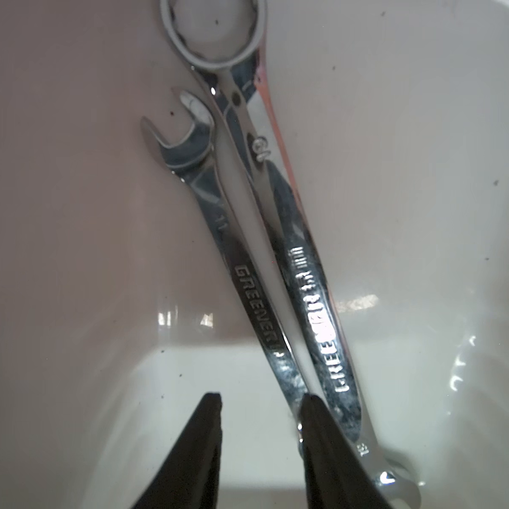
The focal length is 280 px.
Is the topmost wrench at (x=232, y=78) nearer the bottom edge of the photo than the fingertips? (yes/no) No
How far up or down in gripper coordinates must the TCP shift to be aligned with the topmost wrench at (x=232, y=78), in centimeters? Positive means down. -9.3
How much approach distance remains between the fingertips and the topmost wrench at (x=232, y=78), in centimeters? 3.6
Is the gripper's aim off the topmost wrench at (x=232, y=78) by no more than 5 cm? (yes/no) No
